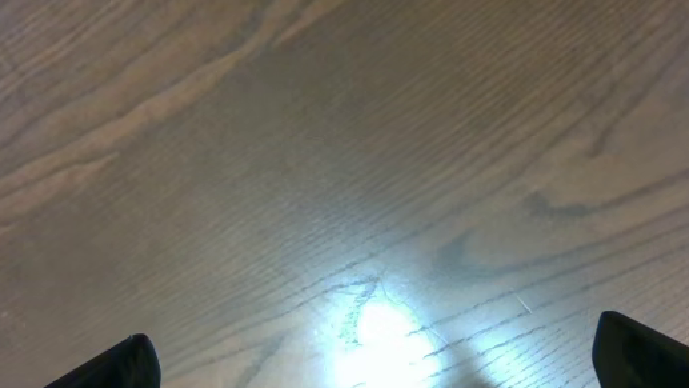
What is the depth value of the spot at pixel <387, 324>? It's about 32.3 centimetres away.
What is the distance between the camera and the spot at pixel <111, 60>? Estimated at 31.5 centimetres.
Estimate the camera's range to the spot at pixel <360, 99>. It's about 30.1 centimetres away.
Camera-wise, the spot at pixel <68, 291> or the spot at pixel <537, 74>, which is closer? Closer: the spot at pixel <537, 74>
